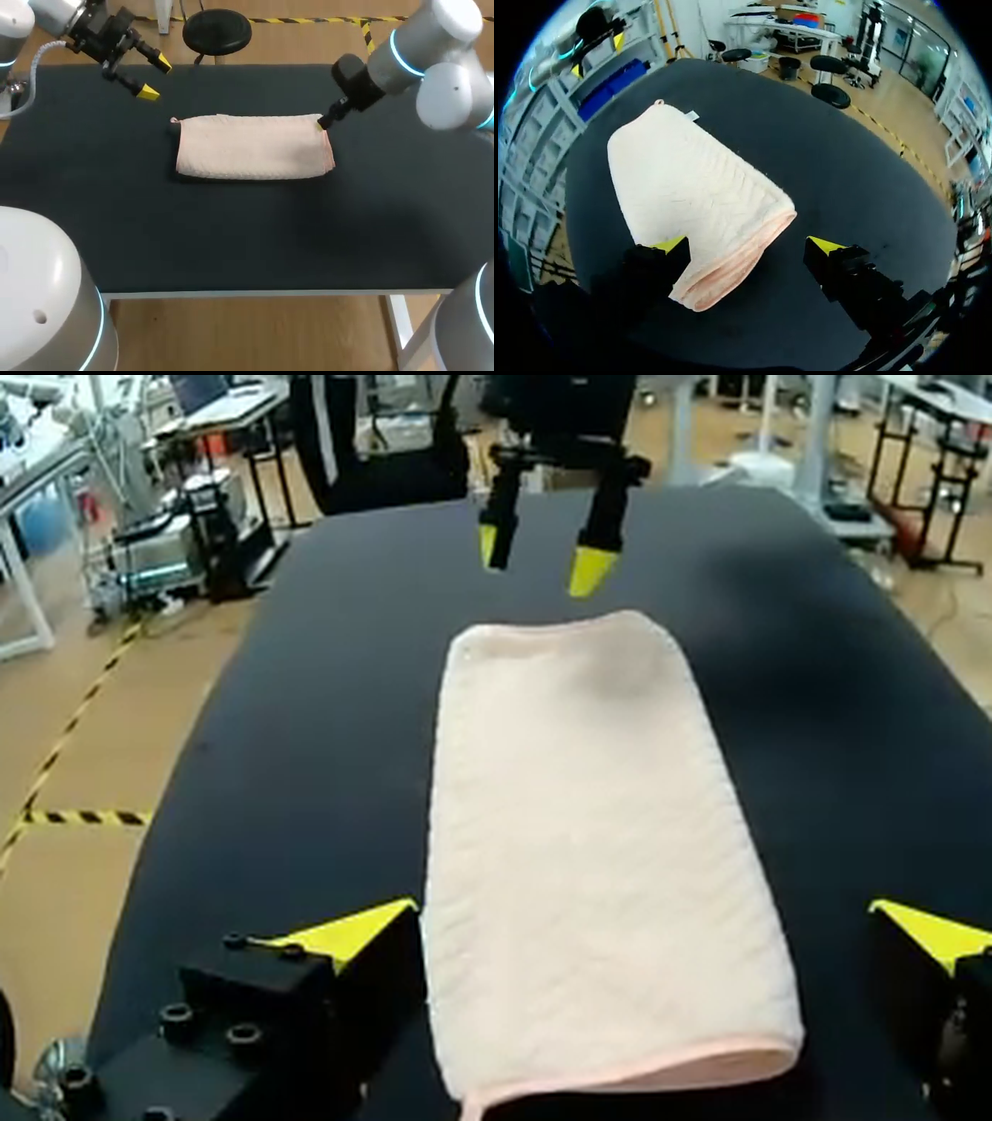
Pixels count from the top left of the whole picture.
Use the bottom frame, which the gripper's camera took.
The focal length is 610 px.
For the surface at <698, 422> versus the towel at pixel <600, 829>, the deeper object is the surface at <698, 422>.
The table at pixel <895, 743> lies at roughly 38.0 centimeters from the camera.
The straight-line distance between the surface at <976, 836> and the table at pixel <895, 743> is 9.9 centimeters.
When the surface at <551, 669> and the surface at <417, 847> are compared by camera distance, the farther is the surface at <551, 669>.
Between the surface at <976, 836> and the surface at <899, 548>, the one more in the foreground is the surface at <976, 836>.
